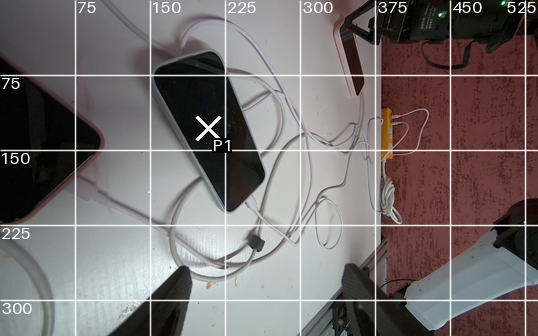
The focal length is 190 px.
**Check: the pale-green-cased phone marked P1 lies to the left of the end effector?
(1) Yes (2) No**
1

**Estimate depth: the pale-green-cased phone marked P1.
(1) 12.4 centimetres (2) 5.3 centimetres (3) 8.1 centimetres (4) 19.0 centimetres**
4

